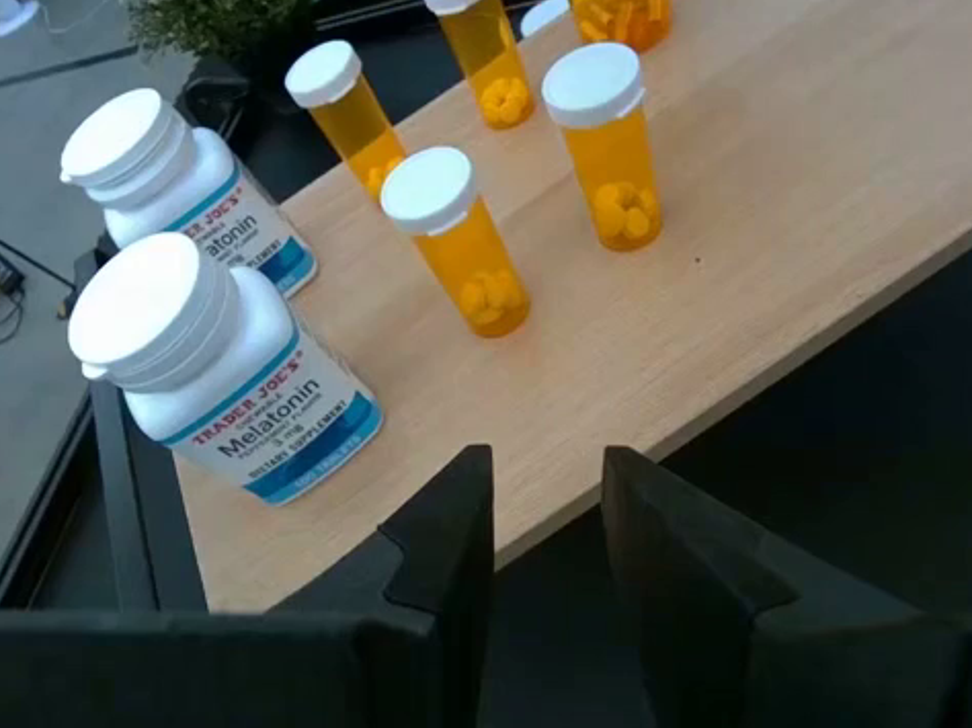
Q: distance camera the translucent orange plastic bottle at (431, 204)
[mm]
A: About 172 millimeters.
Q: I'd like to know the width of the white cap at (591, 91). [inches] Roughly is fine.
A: About 1 inch.
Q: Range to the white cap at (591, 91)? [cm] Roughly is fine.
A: About 17 centimeters.
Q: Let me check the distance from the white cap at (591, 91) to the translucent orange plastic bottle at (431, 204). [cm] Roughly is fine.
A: About 5 centimeters.
